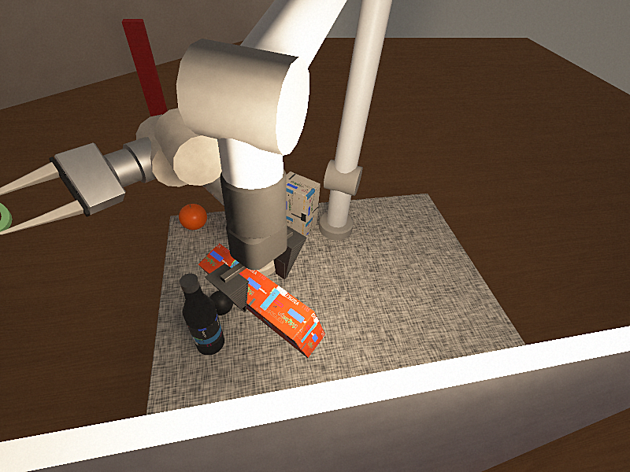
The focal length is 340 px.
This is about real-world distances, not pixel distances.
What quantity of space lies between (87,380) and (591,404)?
1.74 m

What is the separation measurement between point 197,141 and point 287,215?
441 mm

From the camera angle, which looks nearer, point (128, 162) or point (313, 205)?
point (128, 162)

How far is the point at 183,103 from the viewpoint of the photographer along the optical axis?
0.26 metres

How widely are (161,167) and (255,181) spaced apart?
0.38 meters

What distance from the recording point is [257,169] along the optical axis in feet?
0.97

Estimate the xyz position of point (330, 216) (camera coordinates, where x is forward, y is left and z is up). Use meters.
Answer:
(0.952, -0.043, 0.054)

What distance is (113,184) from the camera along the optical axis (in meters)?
0.56

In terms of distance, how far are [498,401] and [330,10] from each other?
41.7 cm

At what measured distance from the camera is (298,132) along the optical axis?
11.93 inches

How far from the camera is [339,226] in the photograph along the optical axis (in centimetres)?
96.8

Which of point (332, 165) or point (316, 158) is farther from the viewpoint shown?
point (316, 158)

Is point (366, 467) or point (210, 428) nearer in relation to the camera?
point (210, 428)

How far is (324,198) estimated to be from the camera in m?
2.39

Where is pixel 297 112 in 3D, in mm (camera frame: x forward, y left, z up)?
(286, 15, 104)

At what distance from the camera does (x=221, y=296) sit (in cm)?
76.6

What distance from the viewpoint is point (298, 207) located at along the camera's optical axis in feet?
2.99
